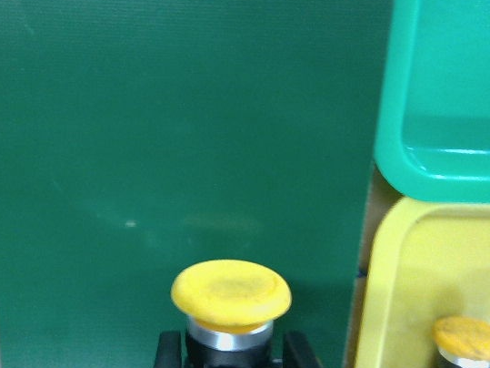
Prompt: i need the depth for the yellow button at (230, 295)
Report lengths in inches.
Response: About 5.6 in.

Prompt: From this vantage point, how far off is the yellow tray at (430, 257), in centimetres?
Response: Maybe 24.8 cm.

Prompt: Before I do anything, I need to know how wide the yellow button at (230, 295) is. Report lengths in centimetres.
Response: It measures about 4.1 cm.

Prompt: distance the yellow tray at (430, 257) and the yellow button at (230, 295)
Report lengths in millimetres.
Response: Approximately 164 mm.

